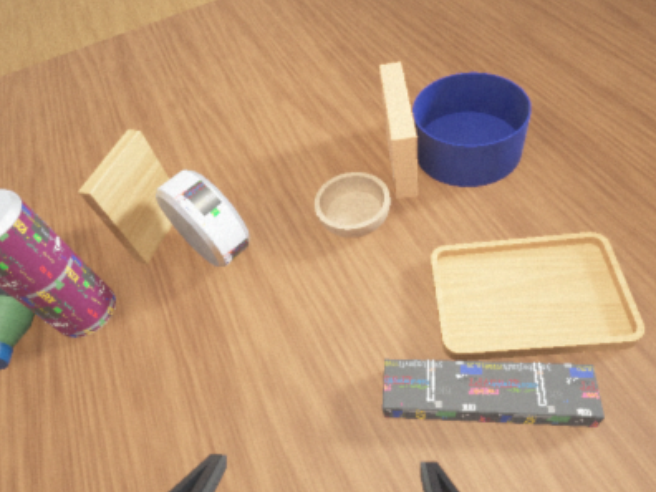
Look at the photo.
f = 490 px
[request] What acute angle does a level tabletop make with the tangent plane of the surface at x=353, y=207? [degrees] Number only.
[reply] 0
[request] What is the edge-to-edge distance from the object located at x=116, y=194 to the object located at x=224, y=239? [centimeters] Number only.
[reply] 1.8
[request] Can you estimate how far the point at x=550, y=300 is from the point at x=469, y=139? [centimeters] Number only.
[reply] 19.2
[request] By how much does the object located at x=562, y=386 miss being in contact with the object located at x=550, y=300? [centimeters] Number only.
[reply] 0.9
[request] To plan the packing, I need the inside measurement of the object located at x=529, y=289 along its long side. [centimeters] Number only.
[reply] 13.2
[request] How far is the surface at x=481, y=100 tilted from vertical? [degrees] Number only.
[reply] 1
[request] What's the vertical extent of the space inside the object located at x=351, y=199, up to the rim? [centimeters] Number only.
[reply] 1.8
